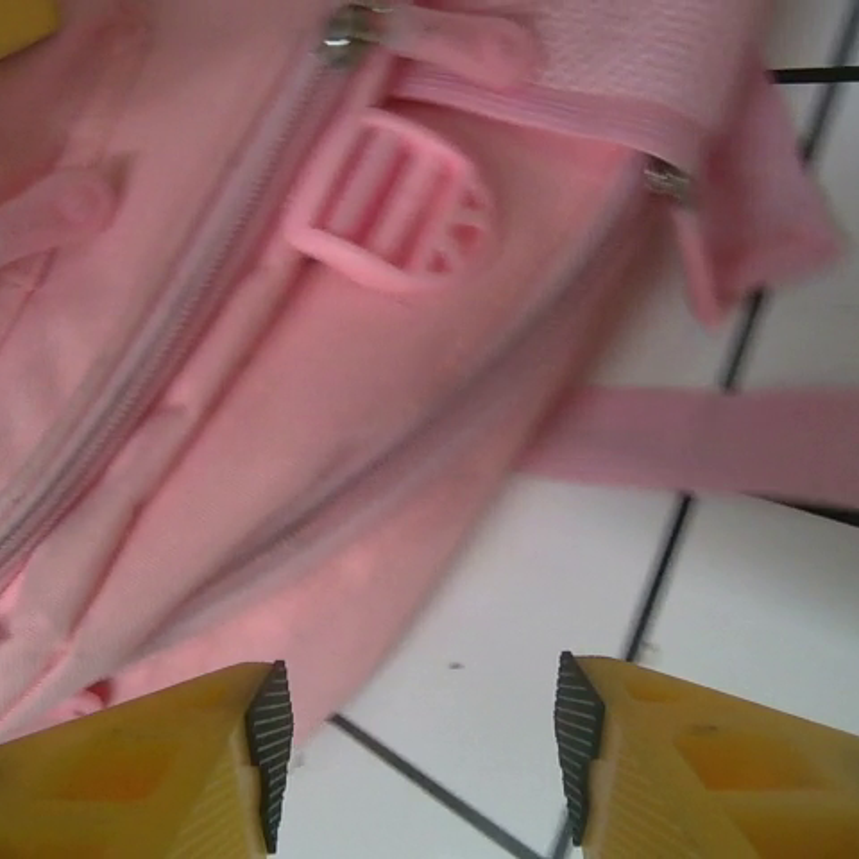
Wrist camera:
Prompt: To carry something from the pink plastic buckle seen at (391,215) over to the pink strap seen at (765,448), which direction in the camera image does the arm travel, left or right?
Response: right

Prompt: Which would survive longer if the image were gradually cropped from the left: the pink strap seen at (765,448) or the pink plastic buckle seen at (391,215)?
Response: the pink strap

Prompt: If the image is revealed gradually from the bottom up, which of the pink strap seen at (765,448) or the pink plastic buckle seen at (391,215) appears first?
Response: the pink strap

